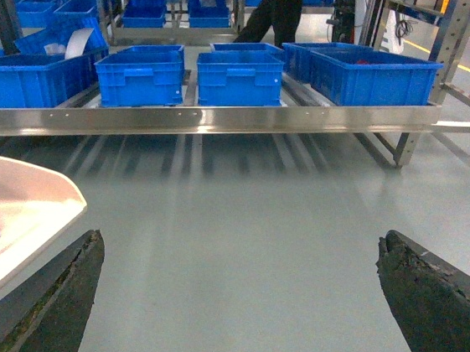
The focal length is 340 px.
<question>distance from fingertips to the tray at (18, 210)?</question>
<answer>approx. 26.9 cm</answer>
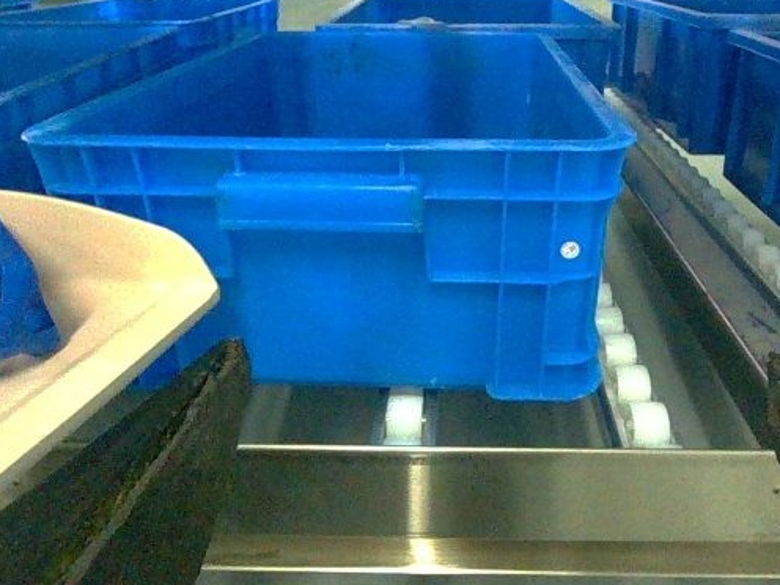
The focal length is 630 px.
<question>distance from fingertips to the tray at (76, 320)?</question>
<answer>approx. 29.9 cm</answer>
